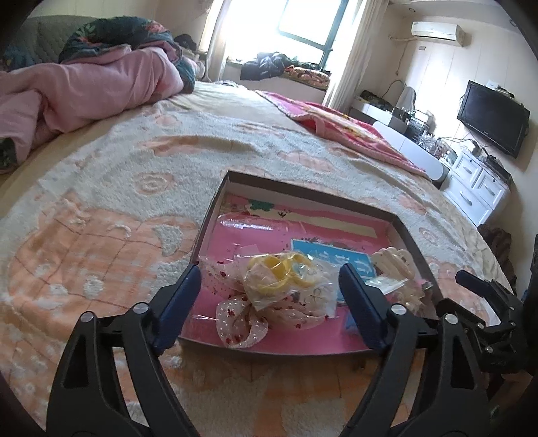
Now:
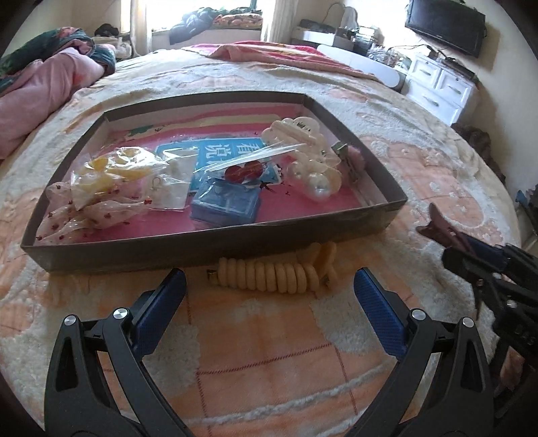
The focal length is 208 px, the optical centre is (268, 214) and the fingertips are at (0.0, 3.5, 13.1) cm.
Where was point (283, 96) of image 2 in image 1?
[380, 213]
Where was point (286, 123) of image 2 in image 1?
[395, 255]
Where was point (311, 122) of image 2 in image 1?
[408, 256]
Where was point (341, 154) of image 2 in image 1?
[425, 291]
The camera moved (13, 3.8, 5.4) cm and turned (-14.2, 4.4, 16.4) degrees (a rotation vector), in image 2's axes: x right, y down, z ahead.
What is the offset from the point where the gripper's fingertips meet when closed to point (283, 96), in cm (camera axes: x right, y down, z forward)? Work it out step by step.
Match in image 1: (380, 213)
Lens distortion: too large to triangulate
Depth ~ 26.4 cm
Right of the camera ~ 2.2 cm
Down from the camera ~ -16.9 cm
Offset = (right, down, depth) - fingertips = (2.2, -16.9, 26.4) - (0.0, 3.5, 13.1) = (2.2, -20.4, 13.3) cm
Between the fingers? no
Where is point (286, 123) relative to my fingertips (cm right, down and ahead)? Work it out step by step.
Match in image 1: (395, 255)
Lens distortion: too large to triangulate
Depth ~ 18.9 cm
Right of the camera ~ 1.8 cm
Down from the camera ~ -8.9 cm
Offset = (right, down, depth) - fingertips = (1.8, -8.9, 18.9) - (0.0, 3.5, 13.1) = (1.8, -12.4, 5.8) cm
Between the fingers? no
